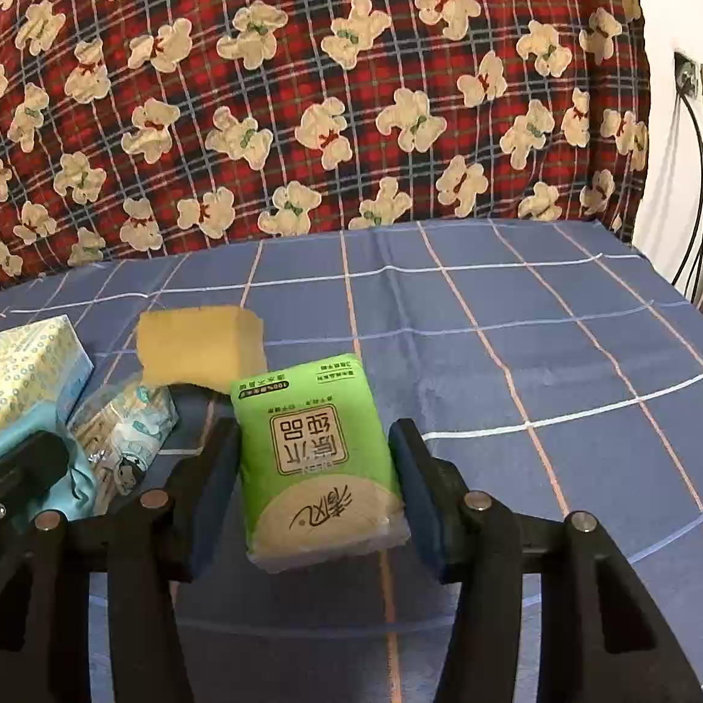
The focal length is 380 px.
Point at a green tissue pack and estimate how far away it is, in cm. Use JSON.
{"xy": [320, 486], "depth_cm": 10.2}
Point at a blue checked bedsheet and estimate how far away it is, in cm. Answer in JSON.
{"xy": [540, 354], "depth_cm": 21.7}
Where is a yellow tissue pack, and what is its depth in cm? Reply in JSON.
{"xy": [25, 366], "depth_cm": 18.0}
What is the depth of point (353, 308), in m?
0.285
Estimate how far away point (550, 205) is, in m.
0.391
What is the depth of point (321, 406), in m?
0.121
